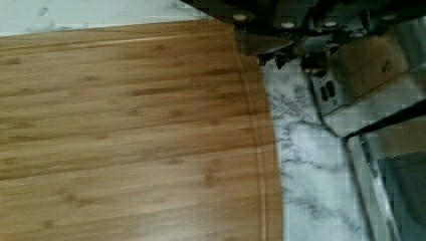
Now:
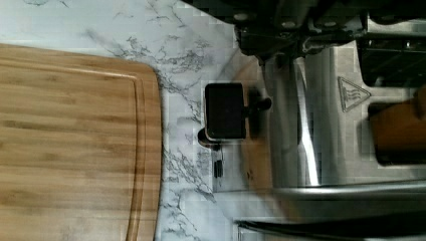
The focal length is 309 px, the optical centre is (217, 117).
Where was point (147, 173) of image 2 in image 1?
[259, 112]
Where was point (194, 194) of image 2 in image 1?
[300, 126]
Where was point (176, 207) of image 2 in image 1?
[287, 139]
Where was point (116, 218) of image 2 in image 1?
[244, 154]
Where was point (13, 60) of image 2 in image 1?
[123, 39]
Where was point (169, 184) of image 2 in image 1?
[276, 121]
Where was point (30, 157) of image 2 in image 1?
[161, 116]
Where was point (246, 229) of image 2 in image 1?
[371, 133]
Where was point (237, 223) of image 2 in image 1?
[356, 135]
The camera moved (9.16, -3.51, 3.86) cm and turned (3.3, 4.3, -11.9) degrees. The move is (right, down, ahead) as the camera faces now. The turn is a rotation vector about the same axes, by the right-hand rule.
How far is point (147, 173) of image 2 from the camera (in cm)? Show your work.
Same point in image 1: (259, 112)
Lens distortion: small
Corrected for the turn = (259, 112) rotated by (-3.3, -4.3, 11.9) degrees = (234, 136)
Parallax in x = 234 - 147 = 87 px
Pixels from centre = 234 - 217 = 17 px
Depth = (focal length * move right - pixels from centre * move ahead) / parallax = (309 * 9.16 - 17 * 3.86) / 87 = (2830.44 - 65.62) / 87 = 2764.82 / 87 = 31.8 cm
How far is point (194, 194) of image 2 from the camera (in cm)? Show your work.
Same point in image 1: (300, 126)
Lens distortion: small
Corrected for the turn = (300, 126) rotated by (-3.3, -4.3, 11.9) degrees = (271, 158)
Parallax in x = 271 - 194 = 77 px
Pixels from centre = 271 - 217 = 54 px
Depth = (focal length * move right - pixels from centre * move ahead) / parallax = (309 * 9.16 - 54 * 3.86) / 77 = (2830.44 - 208.44) / 77 = 2622 / 77 = 34.1 cm
